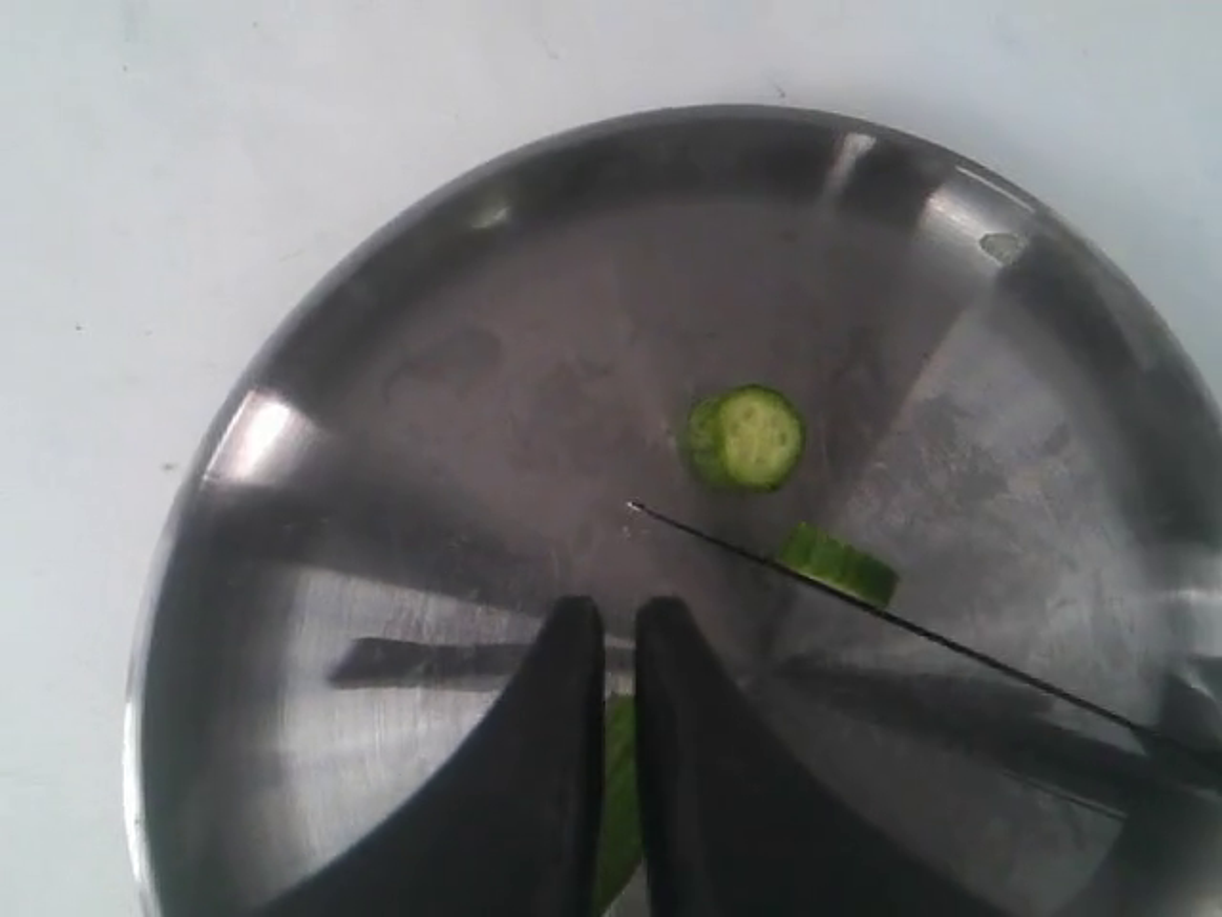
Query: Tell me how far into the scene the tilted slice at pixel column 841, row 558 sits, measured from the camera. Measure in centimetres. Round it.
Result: The tilted slice at pixel column 841, row 558 sits about 23 centimetres away.
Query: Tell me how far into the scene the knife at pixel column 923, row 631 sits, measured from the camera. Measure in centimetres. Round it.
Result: The knife at pixel column 923, row 631 sits about 23 centimetres away.
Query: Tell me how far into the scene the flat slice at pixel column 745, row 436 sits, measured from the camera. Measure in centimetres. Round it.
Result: The flat slice at pixel column 745, row 436 sits about 21 centimetres away.
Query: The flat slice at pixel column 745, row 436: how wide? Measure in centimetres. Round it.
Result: I'd put it at 3 centimetres.
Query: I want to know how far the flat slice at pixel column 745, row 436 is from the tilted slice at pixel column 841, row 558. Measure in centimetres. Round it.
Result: Around 4 centimetres.
